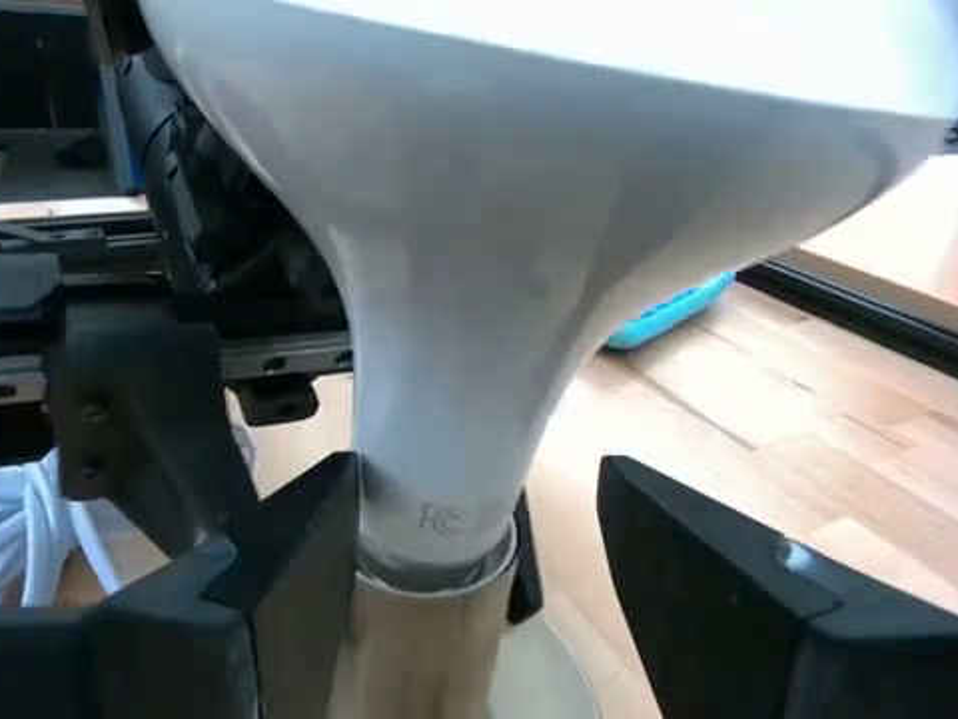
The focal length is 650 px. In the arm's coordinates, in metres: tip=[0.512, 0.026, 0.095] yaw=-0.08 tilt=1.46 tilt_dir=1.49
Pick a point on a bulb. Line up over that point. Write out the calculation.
Bulb: pixel (529, 160)
Going straight down, the gripper lands at: (481, 538)
Offset right in the picture ≈ -0.001 m
Offset up in the picture ≈ -0.025 m (as if seen from straight overhead; perspective puts the point's pixel above the landing spot)
Picture right, in the arm's axes = (cos(yaw), sin(yaw)) = (cos(-0.08), sin(-0.08)) = (0.997, -0.080)
Picture up, in the arm's axes = (-sin(yaw), cos(yaw)) = (0.080, 0.997)
Move = offset right × picture right + offset up × picture up = -0.001 × (0.997, -0.080) + (-0.025) × (0.080, 0.997) = (-0.003, -0.025) m
Target = tip + move = (0.512, 0.026) + (-0.003, -0.025) = (0.509, 0.001) m
Distance to move = √((-0.003)² + (-0.025)²) = 0.025 m
Lined up already (within 0.02 m)? 0.025 ≥ 0.02, so no
